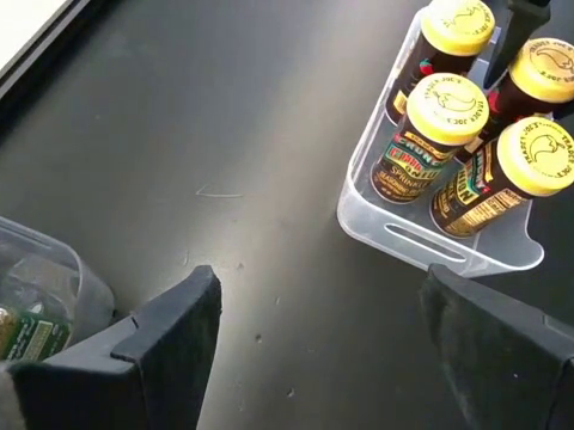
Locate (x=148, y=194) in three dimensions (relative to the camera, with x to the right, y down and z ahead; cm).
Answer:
(-11.7, -1.8, 32.7)

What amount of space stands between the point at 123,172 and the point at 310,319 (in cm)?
20.0

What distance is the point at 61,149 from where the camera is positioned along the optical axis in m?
0.34

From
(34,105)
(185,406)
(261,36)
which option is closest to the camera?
(185,406)

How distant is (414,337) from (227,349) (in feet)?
0.47

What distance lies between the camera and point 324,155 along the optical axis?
13.91 inches

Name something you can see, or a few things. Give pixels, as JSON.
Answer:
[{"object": "clear bin", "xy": [443, 244]}]

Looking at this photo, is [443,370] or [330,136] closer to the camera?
[443,370]

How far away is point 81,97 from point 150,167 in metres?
0.10

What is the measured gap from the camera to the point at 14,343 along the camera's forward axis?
0.21 m

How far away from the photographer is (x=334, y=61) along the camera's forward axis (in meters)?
0.39

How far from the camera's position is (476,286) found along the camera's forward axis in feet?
0.29

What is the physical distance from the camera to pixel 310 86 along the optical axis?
0.38 metres

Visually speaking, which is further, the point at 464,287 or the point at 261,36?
the point at 261,36

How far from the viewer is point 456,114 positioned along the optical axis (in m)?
0.24

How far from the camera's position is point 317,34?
15.92 inches

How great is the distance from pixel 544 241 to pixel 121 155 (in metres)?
0.38

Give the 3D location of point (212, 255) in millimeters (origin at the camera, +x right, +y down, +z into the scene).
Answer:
(-60, 32, 313)
